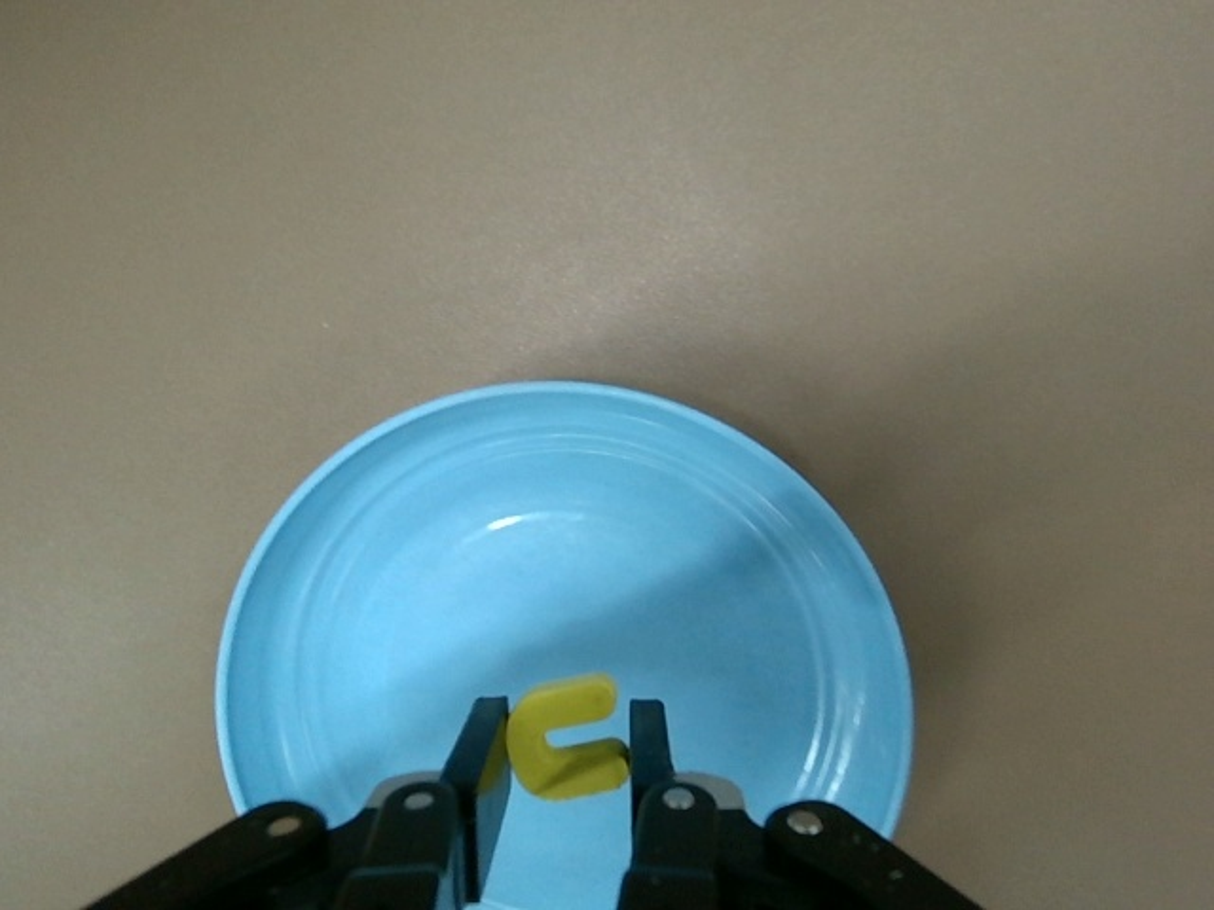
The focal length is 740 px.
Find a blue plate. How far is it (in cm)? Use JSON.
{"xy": [513, 539], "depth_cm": 21.8}
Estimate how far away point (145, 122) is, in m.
0.211
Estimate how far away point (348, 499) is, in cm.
20.9
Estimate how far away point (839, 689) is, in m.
0.211
